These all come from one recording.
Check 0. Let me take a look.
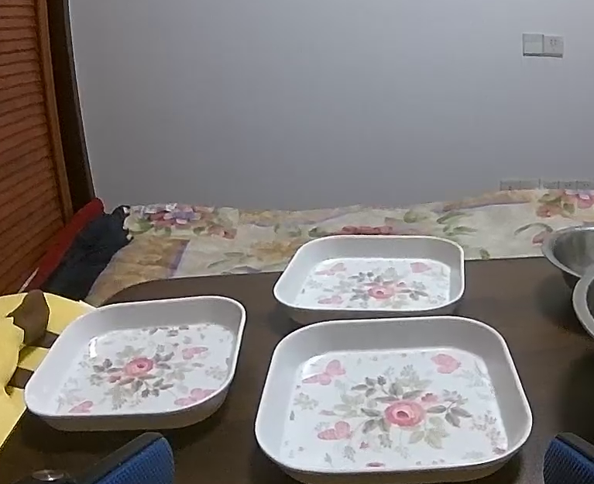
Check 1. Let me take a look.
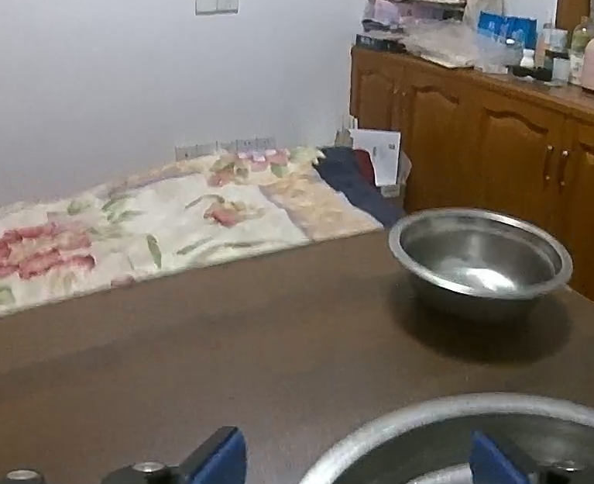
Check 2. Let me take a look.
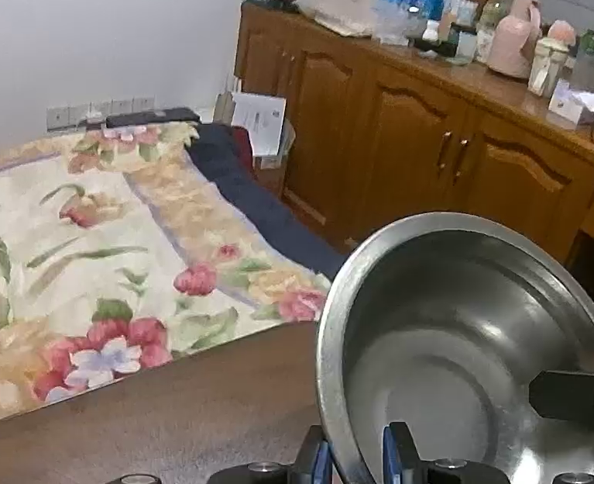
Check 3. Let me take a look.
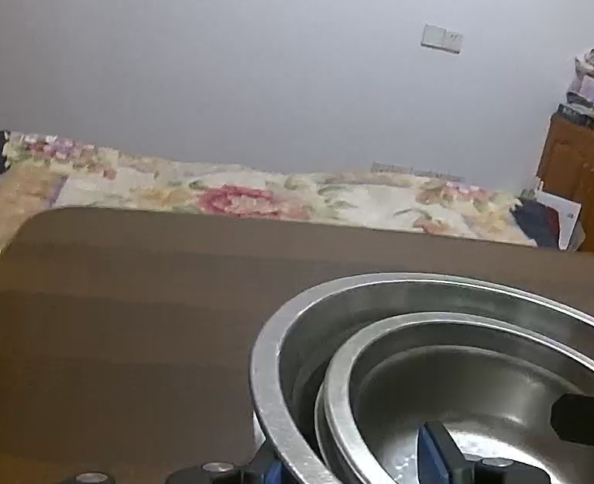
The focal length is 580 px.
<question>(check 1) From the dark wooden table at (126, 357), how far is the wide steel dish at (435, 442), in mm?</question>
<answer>218 mm</answer>
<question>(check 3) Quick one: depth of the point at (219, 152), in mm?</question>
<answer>2286 mm</answer>
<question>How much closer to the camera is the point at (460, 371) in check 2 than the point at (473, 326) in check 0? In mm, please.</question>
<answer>172 mm</answer>
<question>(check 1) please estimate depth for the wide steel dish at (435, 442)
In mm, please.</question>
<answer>201 mm</answer>
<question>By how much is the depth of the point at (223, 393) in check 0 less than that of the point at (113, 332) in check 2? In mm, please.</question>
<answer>454 mm</answer>
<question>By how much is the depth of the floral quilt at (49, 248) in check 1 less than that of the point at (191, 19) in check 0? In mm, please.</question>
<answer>1049 mm</answer>
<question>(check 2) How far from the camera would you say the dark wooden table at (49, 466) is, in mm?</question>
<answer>290 mm</answer>
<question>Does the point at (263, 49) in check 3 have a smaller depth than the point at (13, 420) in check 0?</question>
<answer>no</answer>
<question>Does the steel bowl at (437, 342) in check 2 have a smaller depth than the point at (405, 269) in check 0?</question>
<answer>yes</answer>
